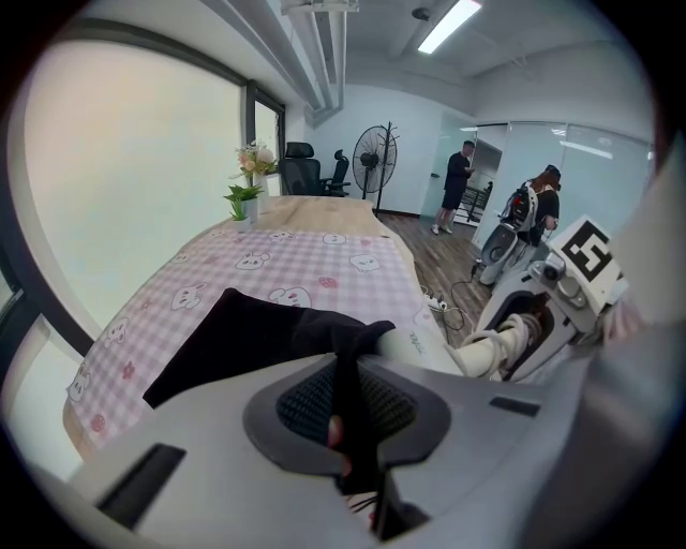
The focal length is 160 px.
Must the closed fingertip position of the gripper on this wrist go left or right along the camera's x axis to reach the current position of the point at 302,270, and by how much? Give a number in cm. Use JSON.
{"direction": "left", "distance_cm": 10.4}

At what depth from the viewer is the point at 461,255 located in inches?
87.91

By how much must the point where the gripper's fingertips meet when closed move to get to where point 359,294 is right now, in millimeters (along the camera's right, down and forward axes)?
(26, -13, 222)

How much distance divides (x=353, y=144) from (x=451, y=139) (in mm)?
2136

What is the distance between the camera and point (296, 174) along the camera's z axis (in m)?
1.61

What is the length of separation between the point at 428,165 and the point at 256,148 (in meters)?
3.59

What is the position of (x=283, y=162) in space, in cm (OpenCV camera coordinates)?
(-64.9, -123.0, 149.6)

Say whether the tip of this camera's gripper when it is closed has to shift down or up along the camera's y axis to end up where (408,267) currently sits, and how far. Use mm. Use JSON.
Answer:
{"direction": "up", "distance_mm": 75}

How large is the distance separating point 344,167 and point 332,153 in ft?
1.74

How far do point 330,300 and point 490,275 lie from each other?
2.20 m

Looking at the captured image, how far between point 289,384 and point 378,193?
10.914ft

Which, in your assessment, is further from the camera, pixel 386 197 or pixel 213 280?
pixel 386 197

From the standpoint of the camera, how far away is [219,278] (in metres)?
0.33

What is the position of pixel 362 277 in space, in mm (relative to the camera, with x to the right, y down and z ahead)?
(47, 5, 378)

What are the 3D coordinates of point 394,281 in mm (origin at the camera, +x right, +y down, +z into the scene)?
(125, 15, 377)

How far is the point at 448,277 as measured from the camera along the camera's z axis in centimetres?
173.7

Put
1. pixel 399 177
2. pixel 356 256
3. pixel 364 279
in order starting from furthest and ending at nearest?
pixel 399 177
pixel 356 256
pixel 364 279

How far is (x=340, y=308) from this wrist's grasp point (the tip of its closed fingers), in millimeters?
189

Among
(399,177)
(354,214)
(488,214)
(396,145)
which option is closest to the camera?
(354,214)

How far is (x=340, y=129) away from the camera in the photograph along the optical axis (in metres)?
2.46

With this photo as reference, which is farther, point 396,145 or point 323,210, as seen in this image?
point 396,145

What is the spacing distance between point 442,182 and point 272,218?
3.64 metres

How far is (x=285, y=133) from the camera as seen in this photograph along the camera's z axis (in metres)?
1.77

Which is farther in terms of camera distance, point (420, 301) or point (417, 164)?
point (417, 164)

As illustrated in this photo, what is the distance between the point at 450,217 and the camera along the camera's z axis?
2.78m

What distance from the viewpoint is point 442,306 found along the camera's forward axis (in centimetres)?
133.0

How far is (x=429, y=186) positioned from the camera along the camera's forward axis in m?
3.04
